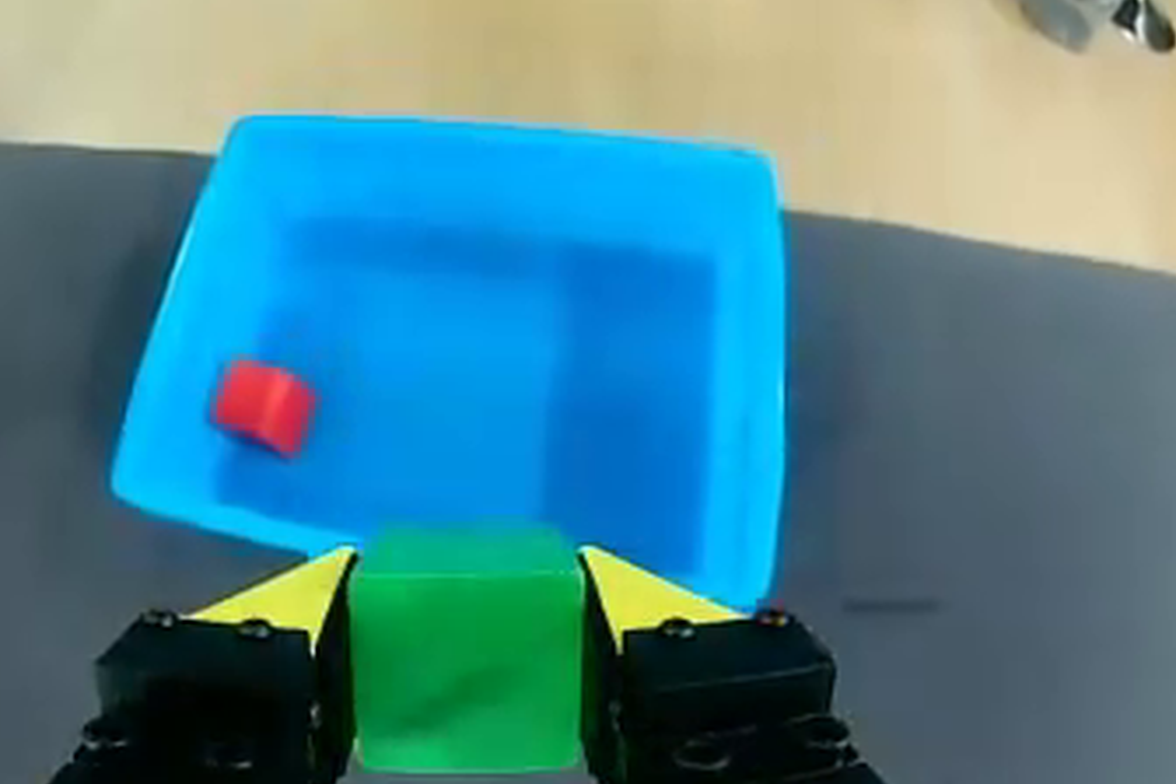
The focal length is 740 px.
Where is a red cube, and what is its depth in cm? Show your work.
Position in the image: (260, 404)
Endpoints: (218, 386), (309, 423)
Size in the image = √((309 − 218)² + (423 − 386)²) = 98 px
Real size ≈ 4.1 cm
Distance from the camera = focal length × real size ÷ size in the image = 740 × 4.1 ÷ 98 = 31.0 cm
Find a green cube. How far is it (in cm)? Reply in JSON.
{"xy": [467, 666], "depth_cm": 9.8}
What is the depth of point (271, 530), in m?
0.225
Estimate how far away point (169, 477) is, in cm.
26.1
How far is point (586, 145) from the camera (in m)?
0.280
